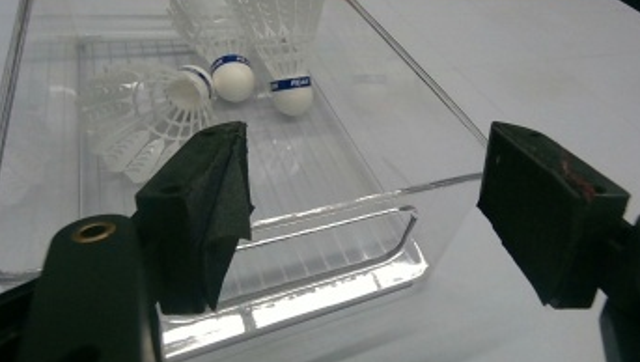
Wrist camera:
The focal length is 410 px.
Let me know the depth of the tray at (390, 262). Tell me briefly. From where the picture was taken, the tray at (390, 262) is about 16.0 centimeters away.
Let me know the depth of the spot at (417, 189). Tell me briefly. From where the picture was taken, the spot at (417, 189) is about 13.0 centimeters away.
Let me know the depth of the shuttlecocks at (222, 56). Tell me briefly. From where the picture was taken, the shuttlecocks at (222, 56) is about 25.4 centimeters away.
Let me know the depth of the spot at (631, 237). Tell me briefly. From where the picture was taken, the spot at (631, 237) is about 7.0 centimeters away.
